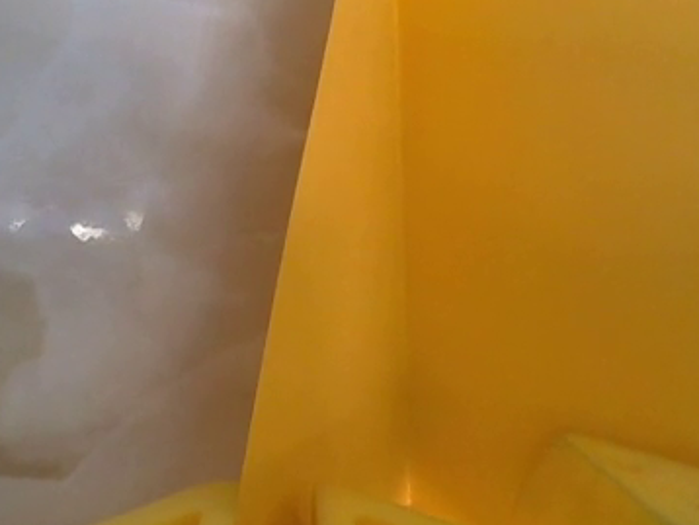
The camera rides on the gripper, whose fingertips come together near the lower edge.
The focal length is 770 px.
### Determine if the end effector, advanced 0.5 inches along its pointing direction, would still be short of the orange paper at (600, 159). Format: JSON
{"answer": true}

### Do we move right or left to line up with the orange paper at (600, 159)? Format: JSON
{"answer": "right"}

### Should the arm shift up or down, in the image from its camera, to be aimed at the orange paper at (600, 159)? Format: JSON
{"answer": "up"}

